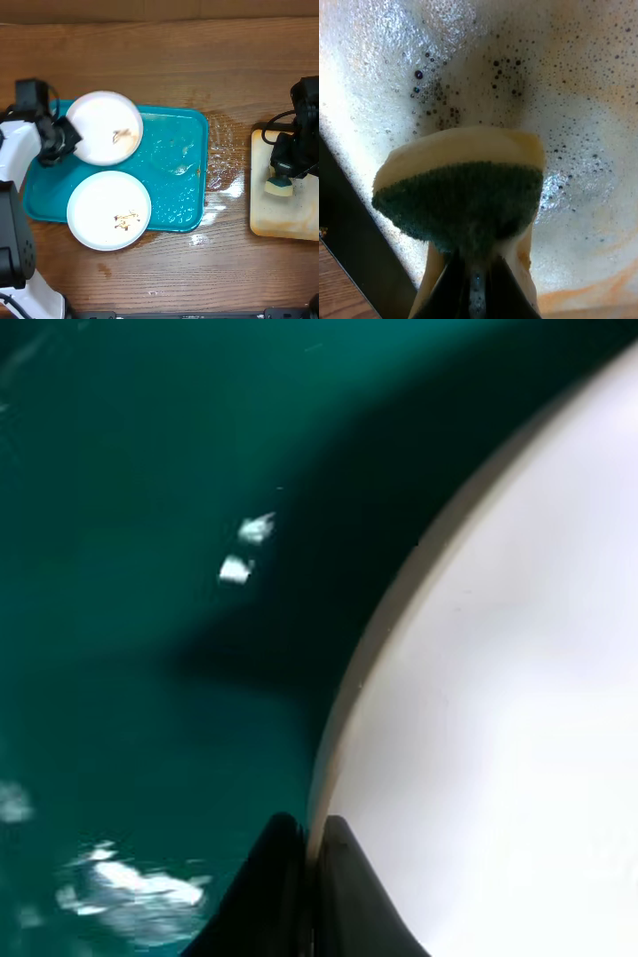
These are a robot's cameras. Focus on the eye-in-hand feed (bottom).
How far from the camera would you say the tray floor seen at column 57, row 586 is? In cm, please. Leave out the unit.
10.3

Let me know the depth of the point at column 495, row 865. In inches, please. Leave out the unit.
5.1

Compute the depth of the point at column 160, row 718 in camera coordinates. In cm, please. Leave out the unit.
11.4

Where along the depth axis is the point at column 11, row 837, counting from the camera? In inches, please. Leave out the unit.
4.4

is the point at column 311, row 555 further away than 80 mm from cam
yes

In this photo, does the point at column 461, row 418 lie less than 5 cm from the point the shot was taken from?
no

